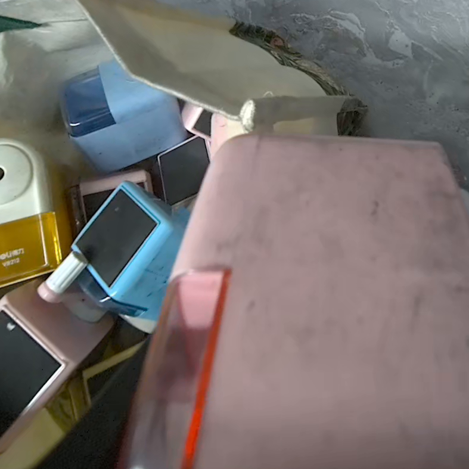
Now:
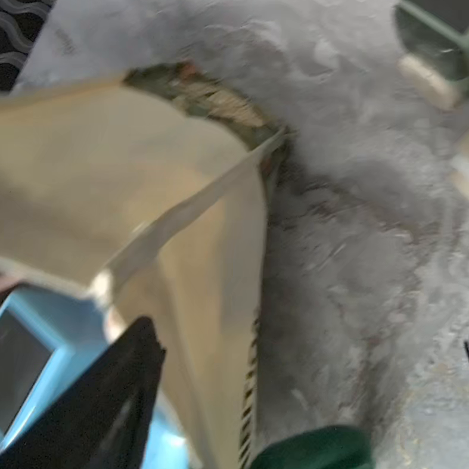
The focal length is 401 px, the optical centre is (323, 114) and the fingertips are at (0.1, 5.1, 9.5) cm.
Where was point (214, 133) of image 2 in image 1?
[304, 78]
